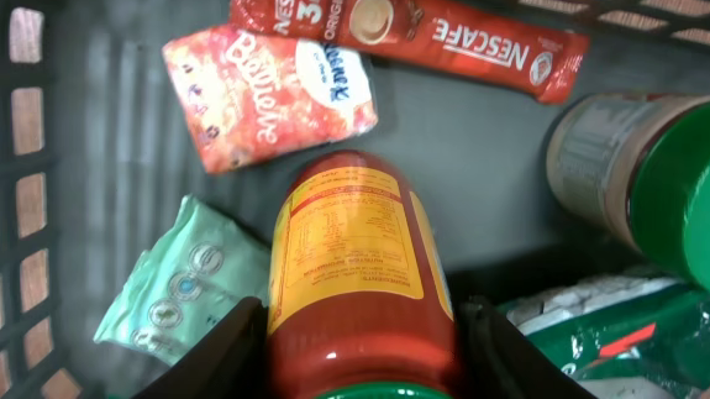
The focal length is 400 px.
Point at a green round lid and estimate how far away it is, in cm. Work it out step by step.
Position in the image: (695, 189)
Opposite edges: (695, 110), (695, 279)
Size in the image = 279 - 110 = 169 px
Physical size ≈ 5.6 cm
Distance from the camera = focal length × physical size / size in the image = 400 × 5.6 / 169 = 13.3 cm
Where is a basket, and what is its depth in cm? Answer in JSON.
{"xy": [87, 169], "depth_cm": 18.1}
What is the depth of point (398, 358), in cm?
6.9
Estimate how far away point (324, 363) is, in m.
0.069
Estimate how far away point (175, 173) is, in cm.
18.8
